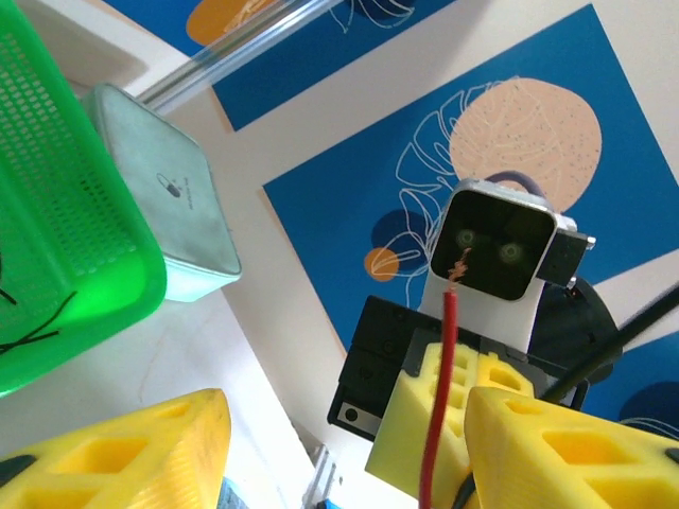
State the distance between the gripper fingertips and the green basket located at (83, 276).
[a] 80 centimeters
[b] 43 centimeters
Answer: b
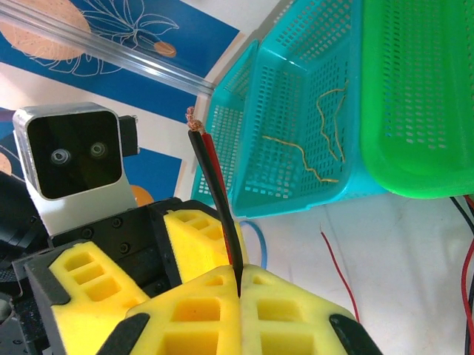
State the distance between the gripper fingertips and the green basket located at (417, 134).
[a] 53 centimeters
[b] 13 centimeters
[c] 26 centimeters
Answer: c
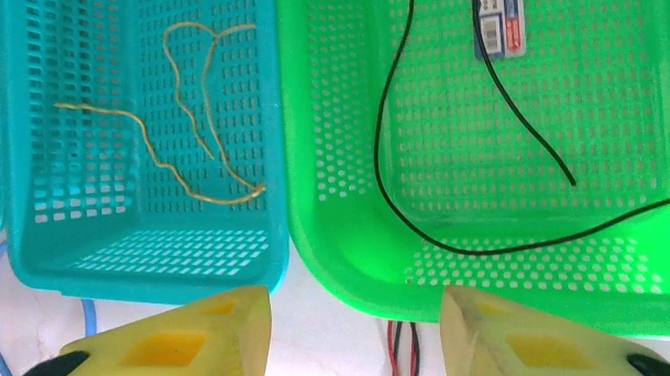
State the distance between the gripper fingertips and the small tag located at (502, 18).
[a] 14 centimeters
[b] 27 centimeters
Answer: b
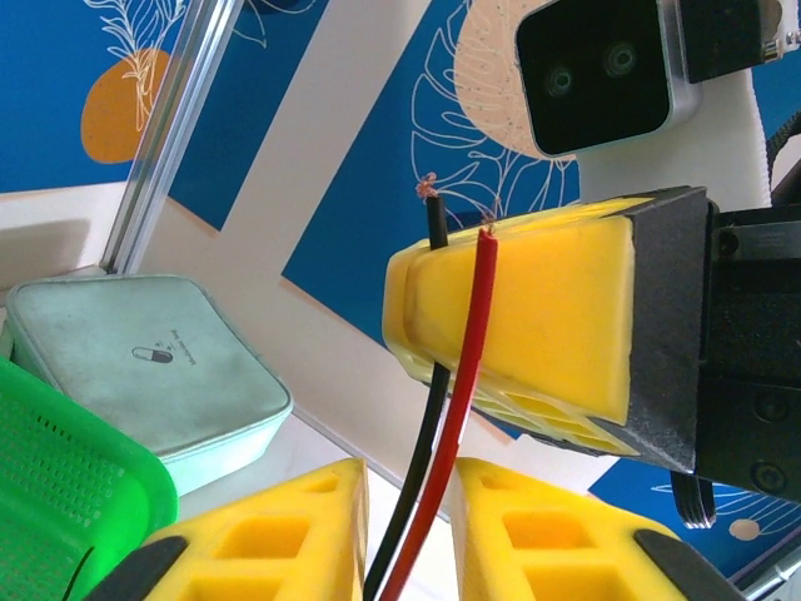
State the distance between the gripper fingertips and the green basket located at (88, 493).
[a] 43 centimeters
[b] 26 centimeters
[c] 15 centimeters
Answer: a
